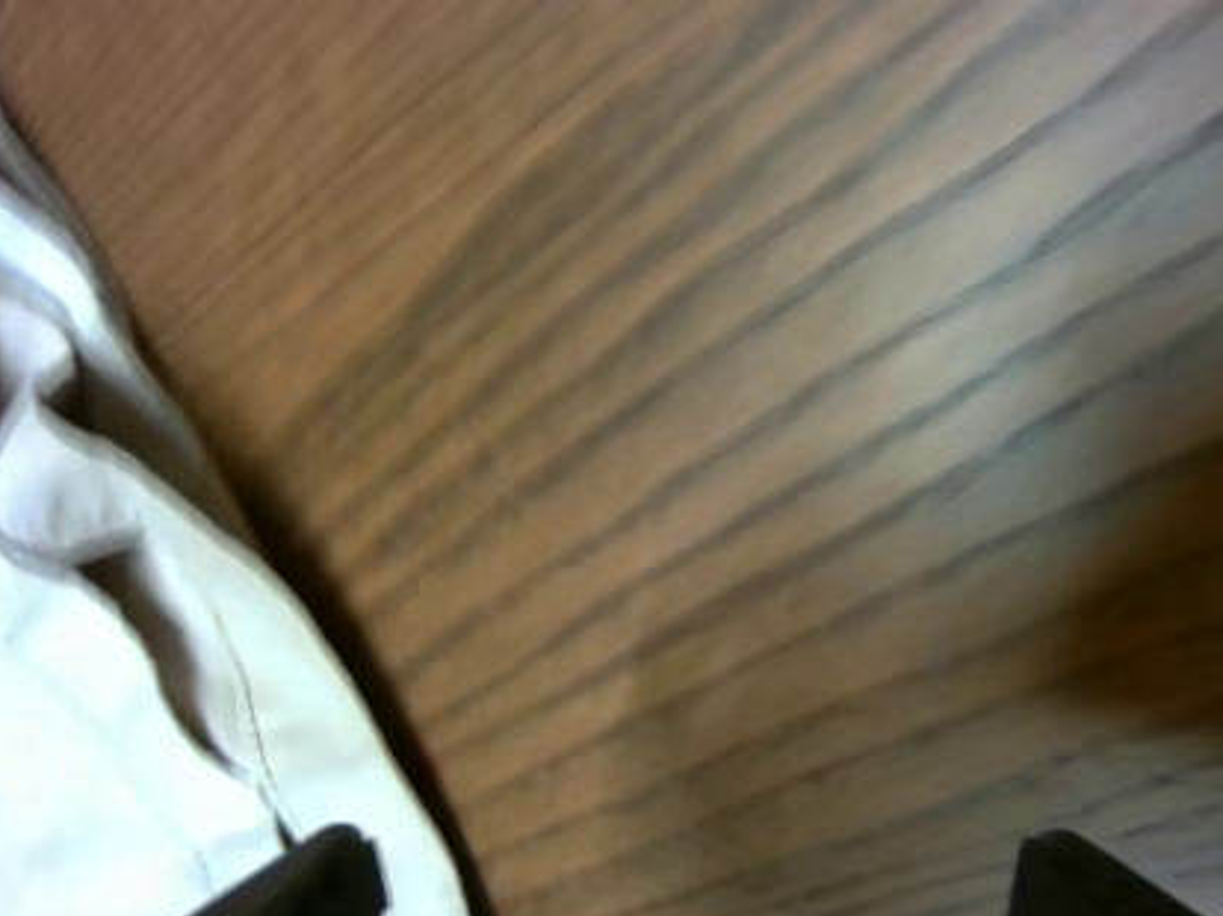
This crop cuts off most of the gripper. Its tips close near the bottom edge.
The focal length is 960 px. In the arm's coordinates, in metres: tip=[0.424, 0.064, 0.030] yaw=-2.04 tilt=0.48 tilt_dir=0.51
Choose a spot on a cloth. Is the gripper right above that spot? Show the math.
Cloth: at (63, 713)
Spot straight below the gripper: (810, 737)
Offset right in the image ≈ -0.145 m
Offset up in the image ≈ -0.015 m (measured parallel to the ground, though from here the point appears above the landing spot)
Image right, in the arm's axes = (cos(yaw), sin(yaw)) = (cos(-2.04), sin(-2.04)) = (-0.452, -0.892)
Image up, in the arm's axes = (-sin(yaw), cos(yaw)) = (0.892, -0.452)
Move = offset right × image right + offset up × image up = -0.145 × (-0.452, -0.892) + (-0.015) × (0.892, -0.452) = (0.052, 0.136) m
New position = tip + move = (0.424, 0.064) + (0.052, 0.136) = (0.476, 0.200) m
Length of the move = √(0.052² + 0.136²) = 0.146 m
Lined up (within 0.02 m)? 0.146 ≥ 0.02, so no
